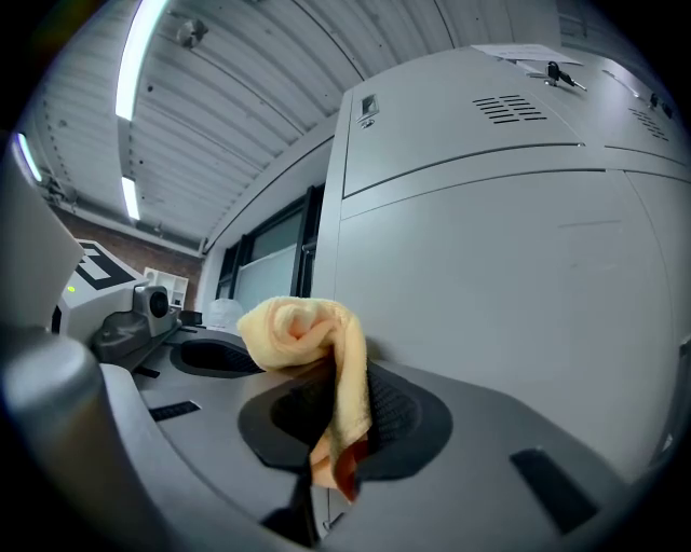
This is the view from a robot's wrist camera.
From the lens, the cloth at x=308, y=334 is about 93 millimetres away.
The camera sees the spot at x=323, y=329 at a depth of 98 millimetres.
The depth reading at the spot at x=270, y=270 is 1814 millimetres.
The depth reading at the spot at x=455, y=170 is 106 millimetres.
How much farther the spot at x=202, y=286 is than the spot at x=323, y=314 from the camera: 2729 millimetres.
